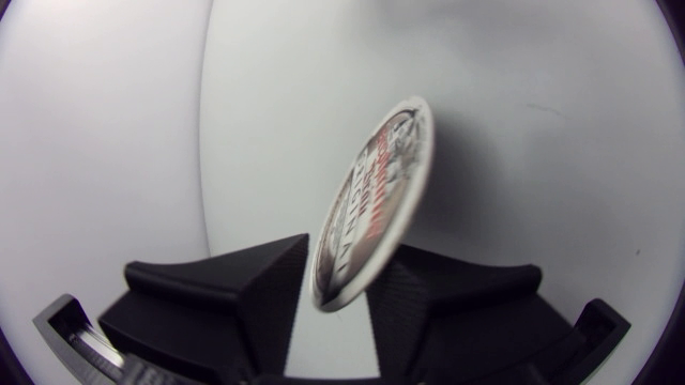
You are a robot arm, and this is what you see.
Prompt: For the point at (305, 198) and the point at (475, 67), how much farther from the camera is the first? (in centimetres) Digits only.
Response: 11.2

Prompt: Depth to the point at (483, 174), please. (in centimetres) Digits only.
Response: 9.5

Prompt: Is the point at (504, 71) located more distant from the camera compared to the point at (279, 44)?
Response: Nope

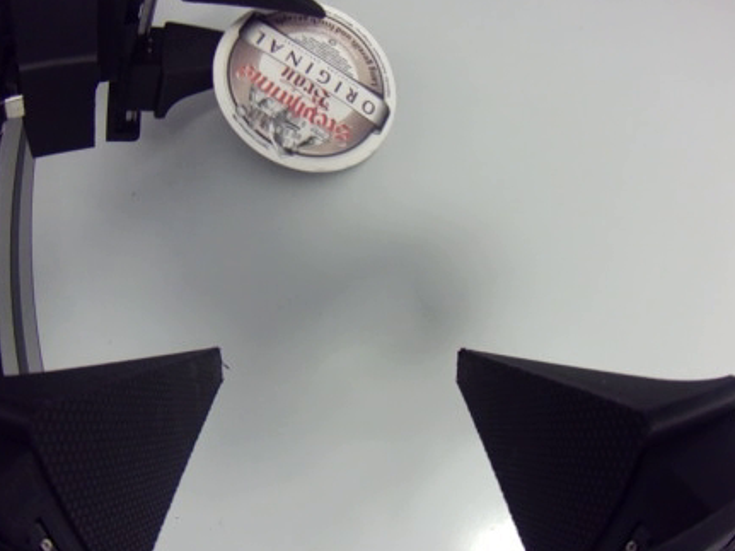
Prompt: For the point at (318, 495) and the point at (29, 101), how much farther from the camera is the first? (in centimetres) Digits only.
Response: 6.3

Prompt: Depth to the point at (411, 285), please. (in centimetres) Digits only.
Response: 18.2

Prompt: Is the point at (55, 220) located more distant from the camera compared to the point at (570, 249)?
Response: Yep

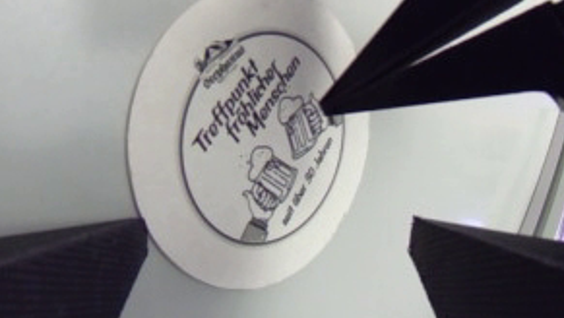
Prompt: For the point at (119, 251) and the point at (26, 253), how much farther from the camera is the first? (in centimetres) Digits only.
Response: 3.2

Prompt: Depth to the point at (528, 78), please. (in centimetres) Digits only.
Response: 9.4

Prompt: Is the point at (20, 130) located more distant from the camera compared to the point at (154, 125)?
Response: Nope

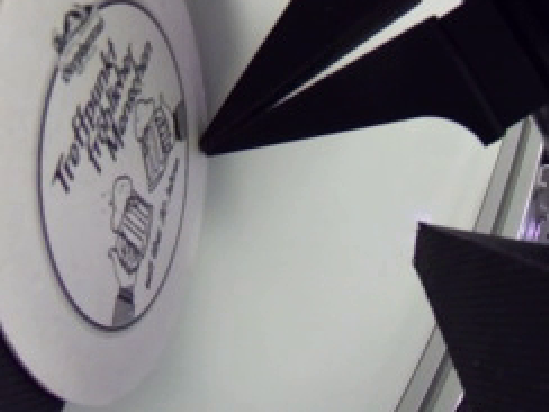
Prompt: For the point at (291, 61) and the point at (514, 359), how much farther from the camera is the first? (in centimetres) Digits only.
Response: 4.4

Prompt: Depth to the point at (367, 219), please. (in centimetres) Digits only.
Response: 24.5

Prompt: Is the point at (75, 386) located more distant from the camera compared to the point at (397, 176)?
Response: Nope

